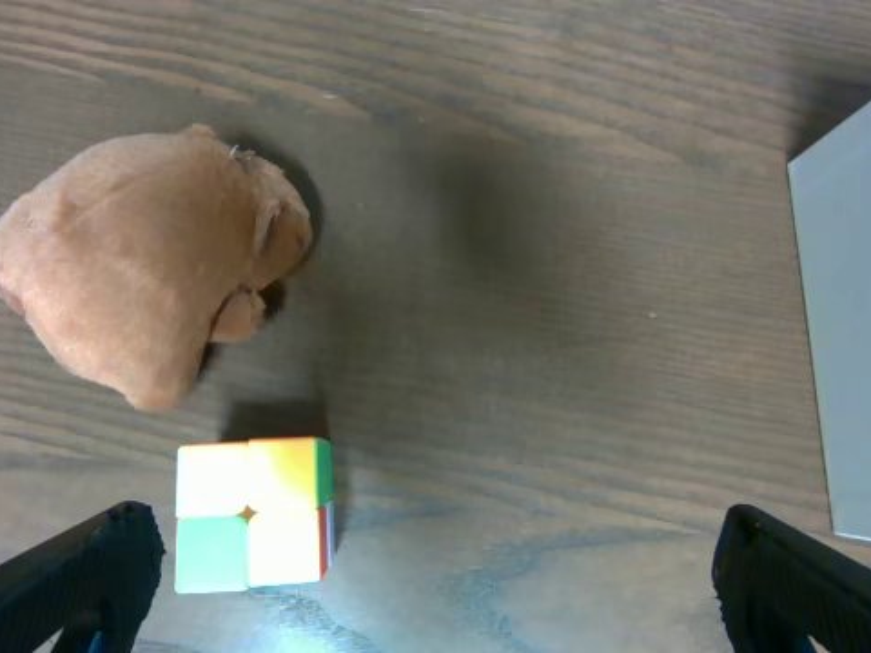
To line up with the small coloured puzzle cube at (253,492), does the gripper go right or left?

left

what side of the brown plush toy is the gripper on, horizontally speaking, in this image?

right

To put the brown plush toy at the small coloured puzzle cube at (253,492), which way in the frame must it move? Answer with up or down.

down

